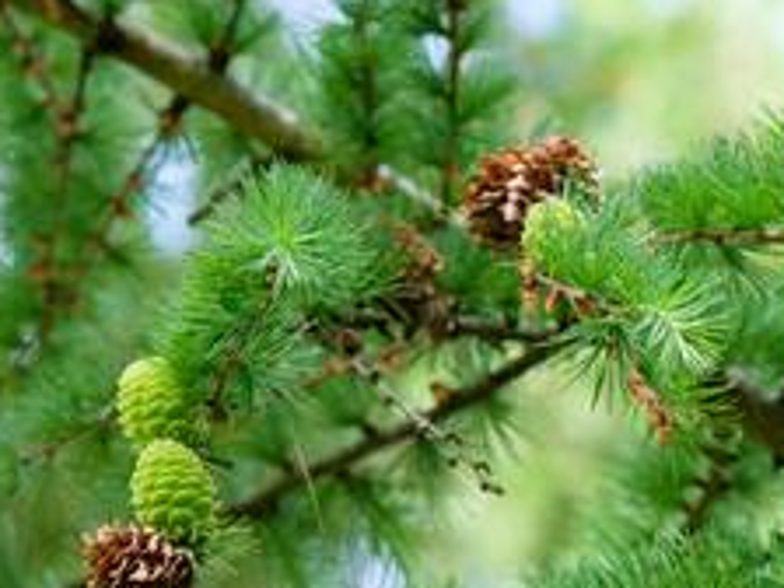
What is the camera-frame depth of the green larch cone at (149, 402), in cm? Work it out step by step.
Opposite edges: (138, 358), (138, 450)
Physical size across the view ≈ 2.1 cm
Size in pixels = 450 - 358 = 92 px
Focal length ≈ 5440 px
Distance = focal length × physical size / size in pixels = 5440 × 2.1 / 92 = 124.2 cm
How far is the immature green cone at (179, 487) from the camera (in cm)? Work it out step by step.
Opposite edges: (177, 440), (177, 544)
Physical size across the view ≈ 2.3 cm
Size in pixels = 544 - 440 = 104 px
Distance = focal length × physical size / size in pixels = 5440 × 2.3 / 104 = 120.3 cm
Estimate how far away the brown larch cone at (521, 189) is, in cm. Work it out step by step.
Opposite edges: (467, 227), (583, 147)
Physical size across the view ≈ 3.3 cm
Size in pixels = √((583 - 467)² + (227 - 147)²) = 141 px
Distance = focal length × physical size / size in pixels = 5440 × 3.3 / 141 = 127.3 cm
